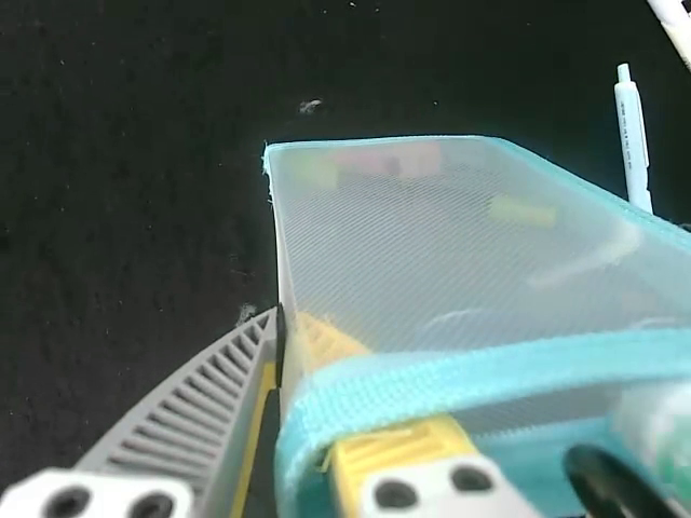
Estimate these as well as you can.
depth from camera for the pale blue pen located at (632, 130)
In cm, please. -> Maybe 28.5 centimetres.
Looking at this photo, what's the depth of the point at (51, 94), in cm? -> Estimated at 27.4 centimetres.
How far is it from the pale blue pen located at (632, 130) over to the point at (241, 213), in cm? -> The distance is about 23.1 centimetres.
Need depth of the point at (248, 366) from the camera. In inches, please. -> Maybe 4.4 inches.
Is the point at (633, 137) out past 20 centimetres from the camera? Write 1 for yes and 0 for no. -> 1
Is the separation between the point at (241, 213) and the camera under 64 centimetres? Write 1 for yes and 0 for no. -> 1
